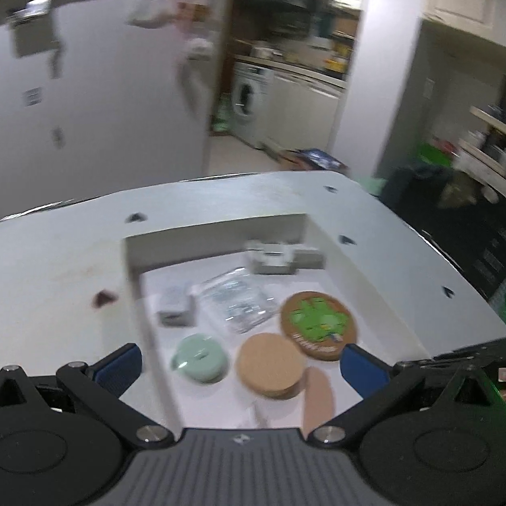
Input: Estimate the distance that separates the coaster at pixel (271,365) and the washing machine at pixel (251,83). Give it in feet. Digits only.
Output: 9.4
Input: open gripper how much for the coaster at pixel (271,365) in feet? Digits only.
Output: 0.2
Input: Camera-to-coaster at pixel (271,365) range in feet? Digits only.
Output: 0.9
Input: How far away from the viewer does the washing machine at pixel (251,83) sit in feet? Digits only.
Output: 7.9
